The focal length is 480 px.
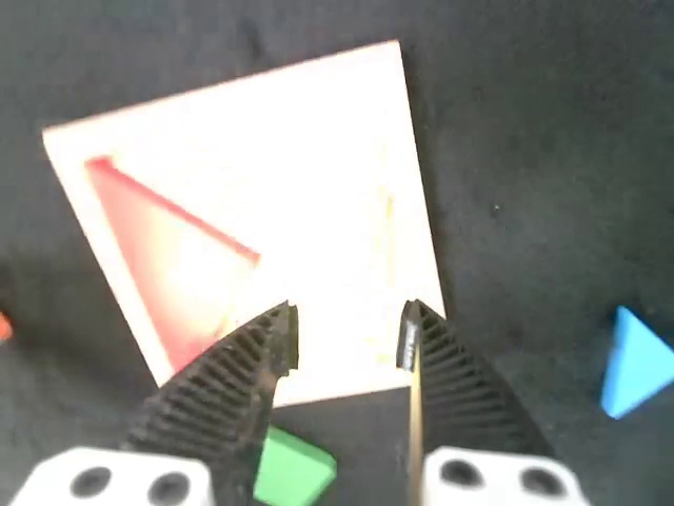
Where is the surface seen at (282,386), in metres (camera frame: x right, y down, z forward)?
(-0.020, 0.059, 0.203)

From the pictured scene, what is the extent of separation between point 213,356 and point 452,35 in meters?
0.115

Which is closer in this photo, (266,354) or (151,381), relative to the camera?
(266,354)

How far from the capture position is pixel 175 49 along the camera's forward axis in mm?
152

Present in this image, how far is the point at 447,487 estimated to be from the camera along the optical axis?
0.072 meters

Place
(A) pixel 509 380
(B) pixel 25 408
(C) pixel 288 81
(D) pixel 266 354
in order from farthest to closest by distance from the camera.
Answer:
(B) pixel 25 408
(A) pixel 509 380
(C) pixel 288 81
(D) pixel 266 354

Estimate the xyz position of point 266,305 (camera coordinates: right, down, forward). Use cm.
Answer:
(-2.5, 2.3, 18.8)

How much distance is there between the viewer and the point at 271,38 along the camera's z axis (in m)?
0.149

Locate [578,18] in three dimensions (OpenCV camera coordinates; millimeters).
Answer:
(72, -67, 140)

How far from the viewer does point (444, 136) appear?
0.157m

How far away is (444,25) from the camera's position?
0.144 metres

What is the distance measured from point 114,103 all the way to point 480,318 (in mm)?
152

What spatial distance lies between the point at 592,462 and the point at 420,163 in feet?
0.512

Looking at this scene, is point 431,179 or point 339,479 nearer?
point 431,179

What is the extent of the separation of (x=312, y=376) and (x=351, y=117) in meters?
0.107

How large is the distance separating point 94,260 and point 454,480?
161mm

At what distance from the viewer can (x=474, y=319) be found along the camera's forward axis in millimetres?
185

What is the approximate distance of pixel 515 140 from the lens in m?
0.156

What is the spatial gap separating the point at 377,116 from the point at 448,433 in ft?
0.338

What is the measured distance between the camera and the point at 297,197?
16.7cm

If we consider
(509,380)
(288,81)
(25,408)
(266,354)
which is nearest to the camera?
(266,354)

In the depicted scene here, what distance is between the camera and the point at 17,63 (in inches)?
6.21

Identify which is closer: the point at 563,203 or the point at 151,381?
the point at 563,203
